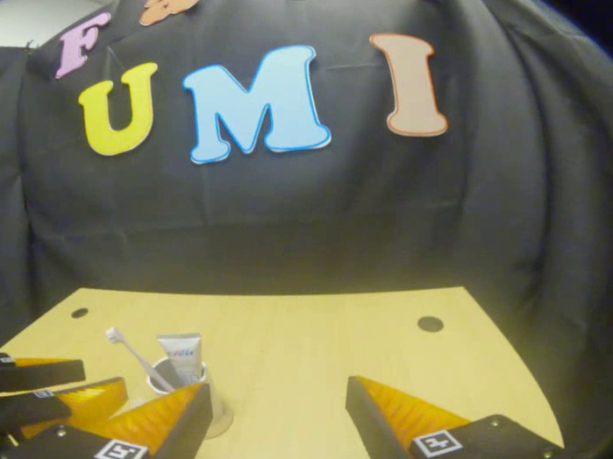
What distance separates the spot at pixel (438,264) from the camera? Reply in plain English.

In camera coordinates, the spot at pixel (438,264) has a depth of 0.628 metres.

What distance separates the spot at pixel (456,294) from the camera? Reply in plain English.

In camera coordinates, the spot at pixel (456,294) has a depth of 0.559 metres.

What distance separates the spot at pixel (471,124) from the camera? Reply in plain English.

In camera coordinates, the spot at pixel (471,124) has a depth of 0.517 metres.

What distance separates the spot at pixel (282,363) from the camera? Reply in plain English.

In camera coordinates, the spot at pixel (282,363) has a depth of 0.406 metres.

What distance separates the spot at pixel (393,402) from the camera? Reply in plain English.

In camera coordinates, the spot at pixel (393,402) has a depth of 0.103 metres.

